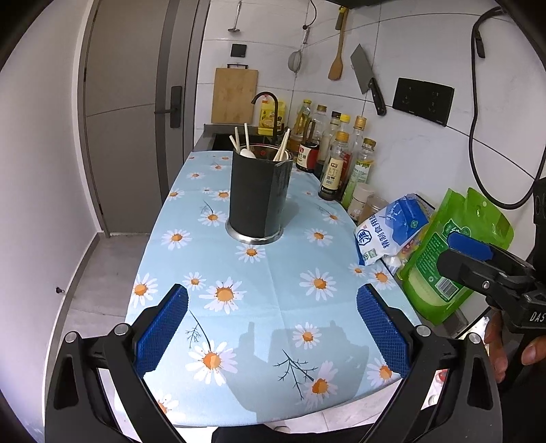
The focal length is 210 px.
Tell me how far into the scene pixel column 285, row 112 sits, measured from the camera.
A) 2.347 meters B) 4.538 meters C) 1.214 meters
C

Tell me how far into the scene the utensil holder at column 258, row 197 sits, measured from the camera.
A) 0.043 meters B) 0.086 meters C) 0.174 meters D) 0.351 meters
D

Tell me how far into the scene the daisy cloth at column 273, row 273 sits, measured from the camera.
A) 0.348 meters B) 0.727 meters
A

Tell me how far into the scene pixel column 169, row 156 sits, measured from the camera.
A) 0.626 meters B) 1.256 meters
B

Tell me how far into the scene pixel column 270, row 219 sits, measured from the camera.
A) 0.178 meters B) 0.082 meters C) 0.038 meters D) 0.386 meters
D

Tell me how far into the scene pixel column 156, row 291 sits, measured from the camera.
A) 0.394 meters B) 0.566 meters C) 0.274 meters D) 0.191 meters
C

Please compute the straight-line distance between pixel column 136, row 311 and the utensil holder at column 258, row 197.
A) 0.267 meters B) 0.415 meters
A

